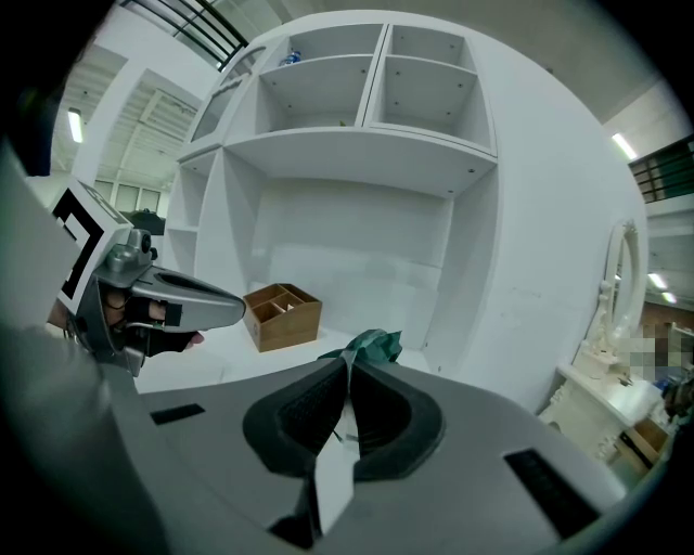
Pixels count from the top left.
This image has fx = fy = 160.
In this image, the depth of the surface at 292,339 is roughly 38.6 centimeters.
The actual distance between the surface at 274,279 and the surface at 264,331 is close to 35.7 centimeters.
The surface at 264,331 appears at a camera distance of 32.8 centimeters.
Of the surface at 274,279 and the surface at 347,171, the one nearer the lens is the surface at 347,171.
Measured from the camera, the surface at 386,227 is 52.9 centimeters away.
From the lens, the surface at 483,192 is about 28.2 centimeters away.
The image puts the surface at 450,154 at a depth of 25.8 centimeters.
